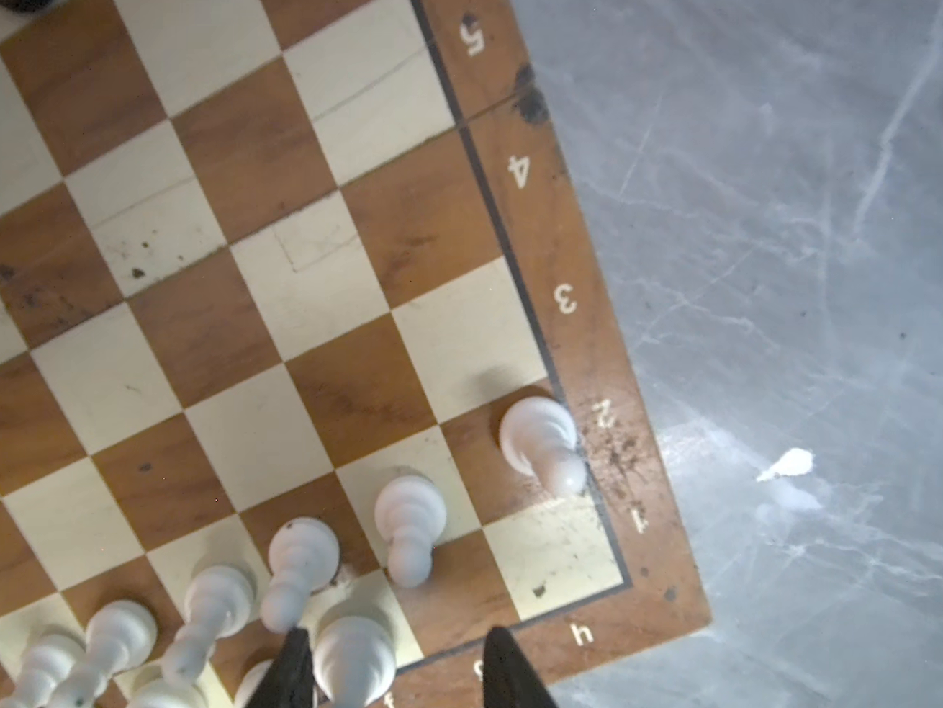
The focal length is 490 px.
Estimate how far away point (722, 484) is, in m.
0.12
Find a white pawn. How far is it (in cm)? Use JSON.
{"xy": [304, 549], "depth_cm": 10.6}
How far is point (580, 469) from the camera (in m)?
0.08
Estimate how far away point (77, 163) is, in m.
0.10
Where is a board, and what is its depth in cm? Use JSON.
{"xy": [193, 276], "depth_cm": 10.2}
